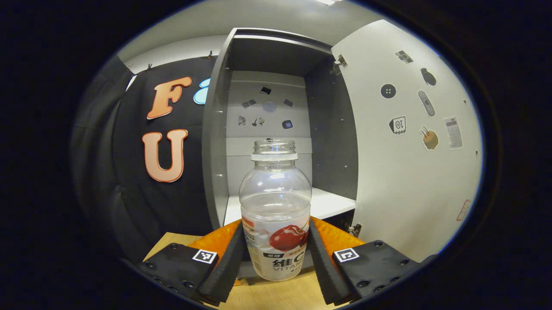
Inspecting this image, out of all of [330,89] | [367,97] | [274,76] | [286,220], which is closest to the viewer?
[286,220]

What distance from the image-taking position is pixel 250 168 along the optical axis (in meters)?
0.51

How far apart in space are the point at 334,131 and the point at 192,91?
2.663 ft

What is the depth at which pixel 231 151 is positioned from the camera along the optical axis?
48.7 centimetres

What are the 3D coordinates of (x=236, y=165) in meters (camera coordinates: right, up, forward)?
(-0.141, -0.033, 0.493)

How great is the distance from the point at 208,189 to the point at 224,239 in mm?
128

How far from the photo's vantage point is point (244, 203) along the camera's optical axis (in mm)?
107

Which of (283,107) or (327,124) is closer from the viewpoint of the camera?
(327,124)

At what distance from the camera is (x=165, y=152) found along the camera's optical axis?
0.56 m

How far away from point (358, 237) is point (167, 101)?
1128mm

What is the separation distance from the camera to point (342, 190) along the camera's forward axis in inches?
15.50

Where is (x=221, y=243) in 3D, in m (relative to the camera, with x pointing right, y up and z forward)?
(-0.044, -0.079, 0.084)

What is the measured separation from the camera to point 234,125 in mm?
502

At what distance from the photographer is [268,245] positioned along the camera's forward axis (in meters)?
0.09

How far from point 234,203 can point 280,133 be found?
346 millimetres

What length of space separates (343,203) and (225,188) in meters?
0.34

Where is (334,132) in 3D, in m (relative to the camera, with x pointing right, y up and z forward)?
(0.199, 0.096, 0.432)

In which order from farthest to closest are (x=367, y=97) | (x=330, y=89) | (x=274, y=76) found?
(x=274, y=76) → (x=330, y=89) → (x=367, y=97)

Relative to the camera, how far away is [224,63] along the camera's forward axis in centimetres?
23.2

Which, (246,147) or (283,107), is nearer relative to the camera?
(246,147)

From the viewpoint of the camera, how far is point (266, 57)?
0.42 metres

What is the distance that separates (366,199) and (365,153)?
0.14 meters

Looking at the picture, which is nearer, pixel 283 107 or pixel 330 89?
pixel 330 89
